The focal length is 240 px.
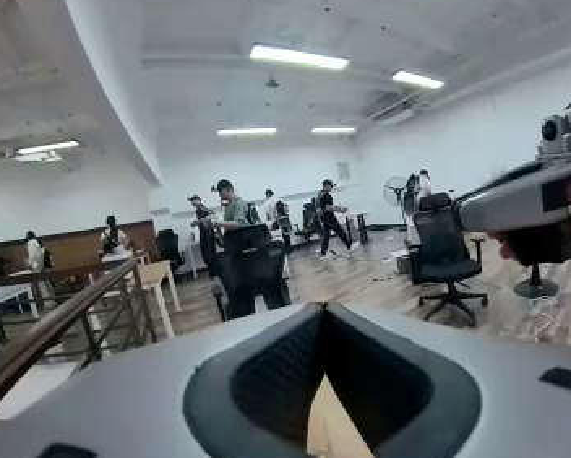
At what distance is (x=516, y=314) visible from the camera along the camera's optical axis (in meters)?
1.409

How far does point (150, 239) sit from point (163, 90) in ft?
9.835

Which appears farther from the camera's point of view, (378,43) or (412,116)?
(412,116)

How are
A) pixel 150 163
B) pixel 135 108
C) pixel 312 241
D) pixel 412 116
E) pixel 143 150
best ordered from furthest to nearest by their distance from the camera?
1. pixel 312 241
2. pixel 412 116
3. pixel 150 163
4. pixel 143 150
5. pixel 135 108

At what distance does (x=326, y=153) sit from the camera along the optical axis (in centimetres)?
597.7

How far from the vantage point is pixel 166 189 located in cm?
497.2

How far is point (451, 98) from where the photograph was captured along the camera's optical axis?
11.497 feet

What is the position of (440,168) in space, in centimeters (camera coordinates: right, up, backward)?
(317.2, 117.9, -428.2)

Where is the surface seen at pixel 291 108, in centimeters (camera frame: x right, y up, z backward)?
(6.5, 253.6, -475.7)

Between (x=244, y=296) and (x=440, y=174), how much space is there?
456.9cm

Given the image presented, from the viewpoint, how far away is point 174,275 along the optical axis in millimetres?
5119

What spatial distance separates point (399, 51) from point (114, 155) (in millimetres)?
5876

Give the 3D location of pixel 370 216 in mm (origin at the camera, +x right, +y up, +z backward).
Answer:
(2180, 276, -6052)

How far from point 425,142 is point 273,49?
4.013 meters

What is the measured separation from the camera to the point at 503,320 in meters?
1.427

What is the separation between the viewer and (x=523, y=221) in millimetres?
117

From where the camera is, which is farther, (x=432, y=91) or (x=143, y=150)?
(x=432, y=91)

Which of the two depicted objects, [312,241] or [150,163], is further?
[312,241]

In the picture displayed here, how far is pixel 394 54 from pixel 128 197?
5.774 m

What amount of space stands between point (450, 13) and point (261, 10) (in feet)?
8.928

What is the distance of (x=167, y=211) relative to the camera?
16.460ft

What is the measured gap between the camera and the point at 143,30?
2124mm

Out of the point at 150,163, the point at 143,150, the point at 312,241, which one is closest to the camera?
the point at 143,150
